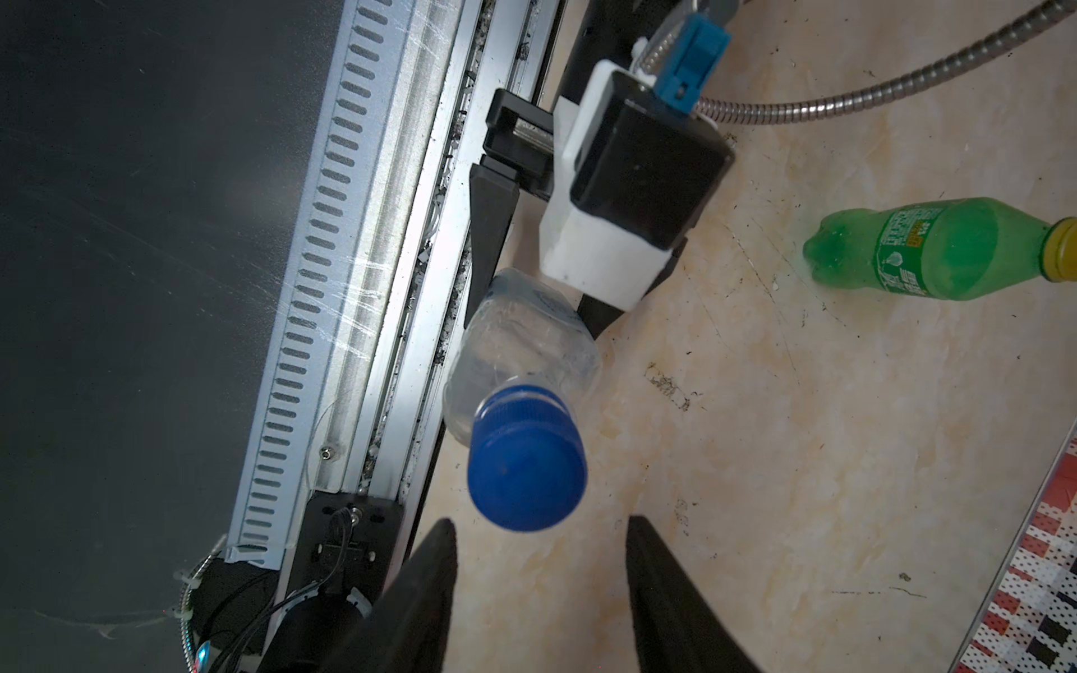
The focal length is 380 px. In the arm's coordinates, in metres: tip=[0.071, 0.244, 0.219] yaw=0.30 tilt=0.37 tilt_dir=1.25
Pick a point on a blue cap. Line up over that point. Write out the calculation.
Blue cap: pixel (527, 461)
Spot straight below the gripper: (540, 533)
Offset right in the image ≈ -0.003 m
Offset up in the image ≈ 0.020 m
Image right, in the arm's axes = (cos(yaw), sin(yaw)) = (cos(0.30), sin(0.30)) = (0.955, 0.296)
Image up, in the arm's axes = (-sin(yaw), cos(yaw)) = (-0.296, 0.955)
Move = offset right × image right + offset up × image up = -0.003 × (0.955, 0.296) + 0.020 × (-0.296, 0.955) = (-0.009, 0.018) m
New position = tip + move = (0.071, 0.244) + (-0.009, 0.018) = (0.062, 0.262) m
Length of the move = √((-0.009)² + 0.018²) = 0.02012 m
Lined up before moving (within 0.02 m)? 0.02012 ≥ 0.02, so no
